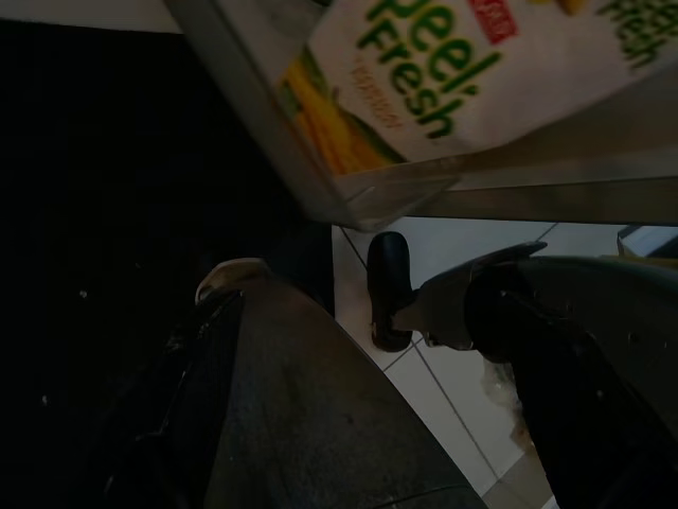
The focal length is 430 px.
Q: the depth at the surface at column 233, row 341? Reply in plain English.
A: 104 mm from the camera.
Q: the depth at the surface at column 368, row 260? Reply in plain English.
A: 694 mm from the camera.
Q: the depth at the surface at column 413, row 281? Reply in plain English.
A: 741 mm from the camera.
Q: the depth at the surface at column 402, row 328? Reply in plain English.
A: 556 mm from the camera.
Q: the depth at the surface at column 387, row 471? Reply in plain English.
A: 108 mm from the camera.
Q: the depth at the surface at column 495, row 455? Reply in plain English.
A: 812 mm from the camera.
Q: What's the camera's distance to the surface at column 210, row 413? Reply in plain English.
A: Depth: 86 mm.
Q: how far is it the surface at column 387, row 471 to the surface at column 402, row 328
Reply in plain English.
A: It comes to 454 mm.
